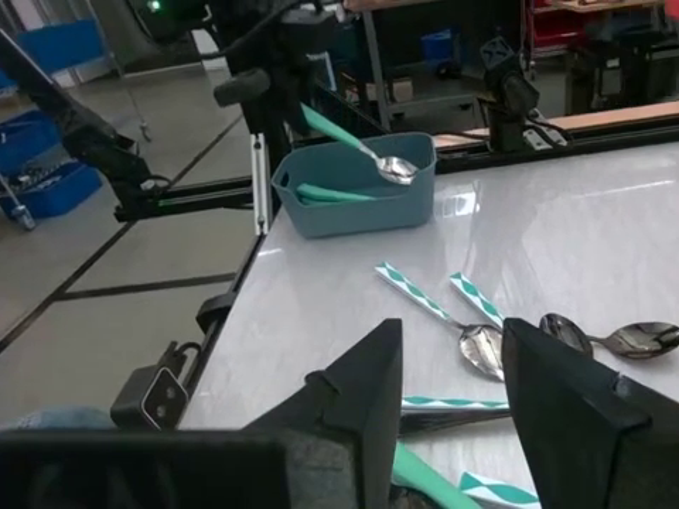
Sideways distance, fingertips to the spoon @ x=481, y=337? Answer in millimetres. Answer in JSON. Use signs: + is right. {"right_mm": 52}
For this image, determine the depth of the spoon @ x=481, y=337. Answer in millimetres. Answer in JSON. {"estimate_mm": 387}
